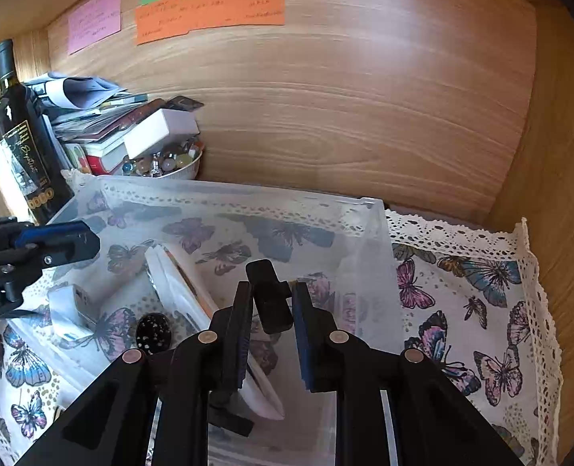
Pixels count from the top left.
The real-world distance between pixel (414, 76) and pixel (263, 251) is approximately 247 mm.
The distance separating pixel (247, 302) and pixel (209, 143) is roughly 273 mm.
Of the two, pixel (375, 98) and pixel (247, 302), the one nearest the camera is pixel (247, 302).
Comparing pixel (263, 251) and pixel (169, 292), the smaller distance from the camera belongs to pixel (169, 292).
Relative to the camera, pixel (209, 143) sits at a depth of 309 mm.
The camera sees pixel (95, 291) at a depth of 170 mm.
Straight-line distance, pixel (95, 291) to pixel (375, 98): 345 mm.
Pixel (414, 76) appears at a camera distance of 201 mm.
